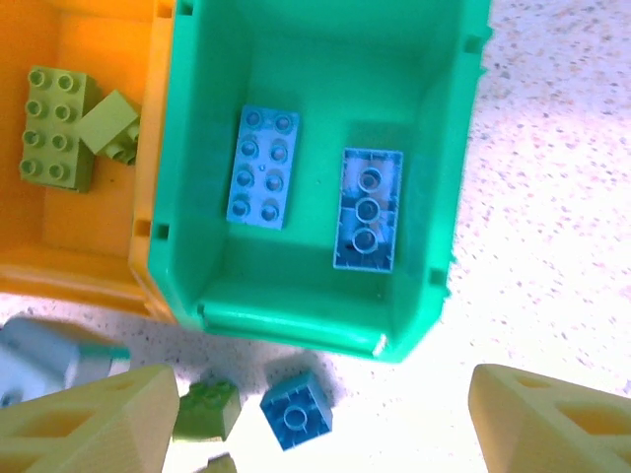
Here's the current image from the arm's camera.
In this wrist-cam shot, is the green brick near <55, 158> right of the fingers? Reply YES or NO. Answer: NO
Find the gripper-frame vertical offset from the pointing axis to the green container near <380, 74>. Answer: up 6.0 centimetres
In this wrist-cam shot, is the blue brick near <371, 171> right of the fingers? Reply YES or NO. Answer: YES
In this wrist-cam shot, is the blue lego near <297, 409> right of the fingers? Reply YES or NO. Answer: NO
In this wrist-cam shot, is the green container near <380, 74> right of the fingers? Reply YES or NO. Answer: YES
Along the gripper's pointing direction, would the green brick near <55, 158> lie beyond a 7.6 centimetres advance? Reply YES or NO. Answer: YES
